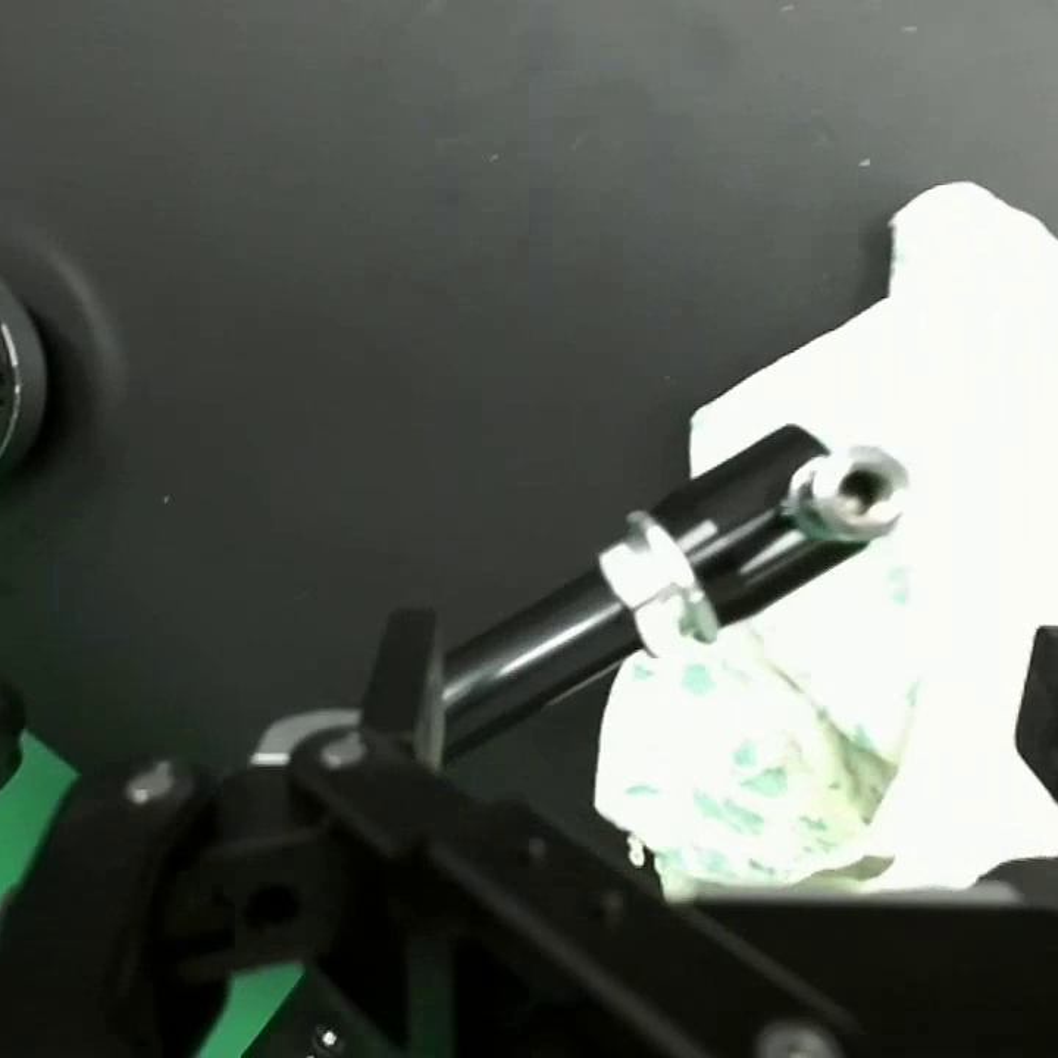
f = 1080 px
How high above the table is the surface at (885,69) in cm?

0.0

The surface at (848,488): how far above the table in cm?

18.5

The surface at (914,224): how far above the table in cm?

1.5

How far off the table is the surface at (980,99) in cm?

0.0

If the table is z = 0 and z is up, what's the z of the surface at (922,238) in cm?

1.7

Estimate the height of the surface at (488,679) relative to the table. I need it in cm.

17.1

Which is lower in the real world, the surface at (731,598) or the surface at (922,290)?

surface at (922,290)

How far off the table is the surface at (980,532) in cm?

1.6

